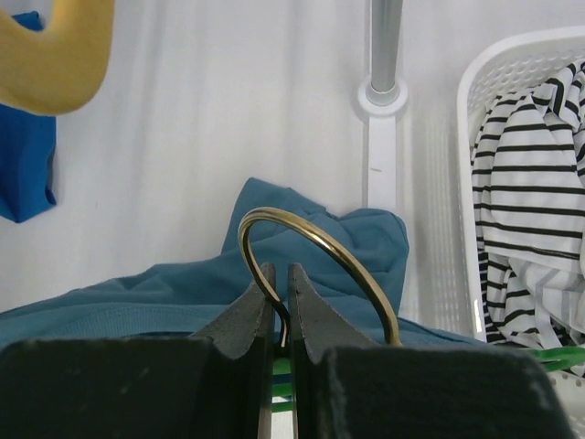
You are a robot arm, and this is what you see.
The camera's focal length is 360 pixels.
| more distant of point (454, 49) / point (539, 168) | Point (454, 49) |
| camera distance point (366, 62) minus point (581, 211) | 13 centimeters |
| viewer distance to point (339, 133) | 42 centimeters |
| distance between point (420, 241) and point (339, 133) | 15 centimeters |
| point (581, 211) to point (539, 168) dist | 5 centimeters |
| point (420, 241) camera depth | 38 centimeters |
| depth at point (296, 102) | 43 centimeters |
| distance point (454, 49) to point (366, 62) | 10 centimeters |
